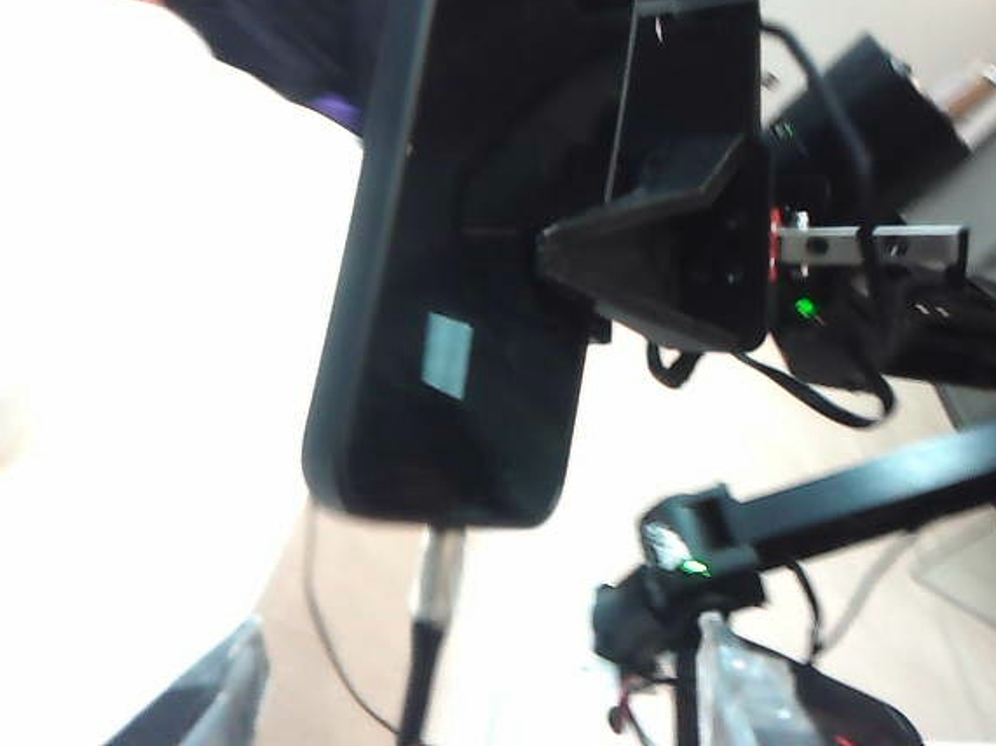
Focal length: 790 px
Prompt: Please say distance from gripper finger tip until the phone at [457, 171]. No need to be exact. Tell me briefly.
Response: Estimated at 4 inches.

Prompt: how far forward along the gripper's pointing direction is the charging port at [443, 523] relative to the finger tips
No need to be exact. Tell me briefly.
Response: About 2 inches along the axis.

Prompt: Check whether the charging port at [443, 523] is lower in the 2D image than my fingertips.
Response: No.

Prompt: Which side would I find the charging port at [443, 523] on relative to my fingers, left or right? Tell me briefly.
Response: For the charging port at [443, 523], it's left.

